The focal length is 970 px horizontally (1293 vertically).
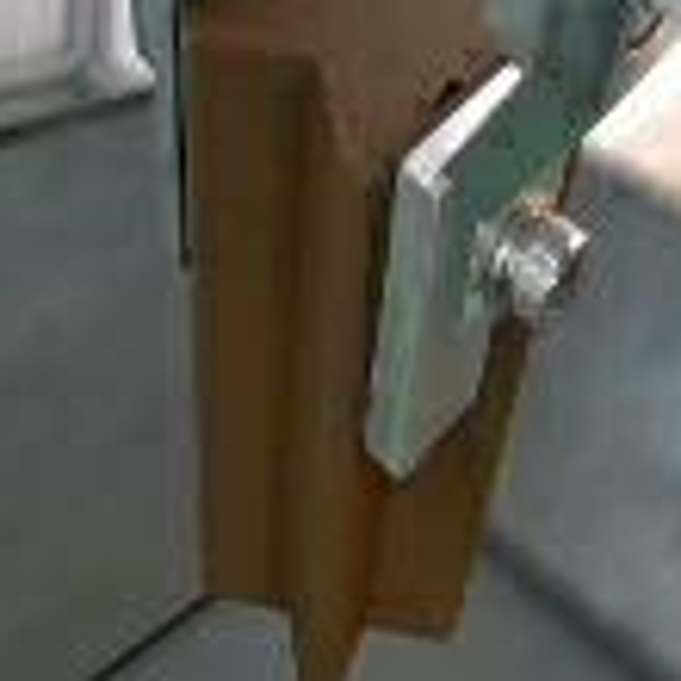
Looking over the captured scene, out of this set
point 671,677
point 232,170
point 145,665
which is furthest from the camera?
point 671,677

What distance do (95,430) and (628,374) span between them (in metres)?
0.339

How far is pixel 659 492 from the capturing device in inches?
23.99

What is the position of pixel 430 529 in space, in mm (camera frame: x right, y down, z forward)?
(15, 24, 167)

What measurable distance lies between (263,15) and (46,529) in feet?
1.256

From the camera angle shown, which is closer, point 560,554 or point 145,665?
point 145,665

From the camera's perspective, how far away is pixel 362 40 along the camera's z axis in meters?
0.134

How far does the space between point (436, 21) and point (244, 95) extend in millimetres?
28

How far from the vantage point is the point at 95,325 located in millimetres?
515

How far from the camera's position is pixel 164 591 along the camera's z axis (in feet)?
1.700

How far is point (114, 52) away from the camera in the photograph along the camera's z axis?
106.0 centimetres

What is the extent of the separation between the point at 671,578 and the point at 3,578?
0.388 m

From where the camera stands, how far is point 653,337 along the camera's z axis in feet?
2.103

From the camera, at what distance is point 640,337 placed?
0.643m

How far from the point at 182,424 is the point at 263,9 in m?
0.424

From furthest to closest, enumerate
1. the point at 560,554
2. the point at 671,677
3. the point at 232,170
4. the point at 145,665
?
the point at 560,554, the point at 671,677, the point at 145,665, the point at 232,170

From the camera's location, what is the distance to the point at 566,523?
2.032ft

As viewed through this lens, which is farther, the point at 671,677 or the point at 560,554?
the point at 560,554

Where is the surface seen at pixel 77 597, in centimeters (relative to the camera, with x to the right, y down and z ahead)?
(-13.4, 9.8, 47.9)

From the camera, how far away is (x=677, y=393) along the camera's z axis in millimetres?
626

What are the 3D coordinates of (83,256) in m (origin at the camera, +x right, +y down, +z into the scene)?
(-0.138, -0.033, 0.516)

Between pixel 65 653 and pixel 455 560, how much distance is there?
35.0 cm
